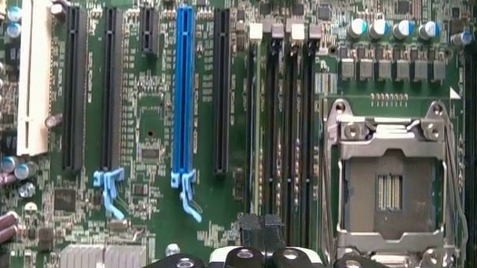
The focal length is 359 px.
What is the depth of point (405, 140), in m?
0.197
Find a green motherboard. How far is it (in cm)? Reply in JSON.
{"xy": [153, 75], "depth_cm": 20.4}
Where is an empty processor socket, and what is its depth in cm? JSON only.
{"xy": [388, 189], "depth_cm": 20.1}
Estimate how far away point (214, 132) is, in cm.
19.9
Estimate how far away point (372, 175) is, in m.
0.201
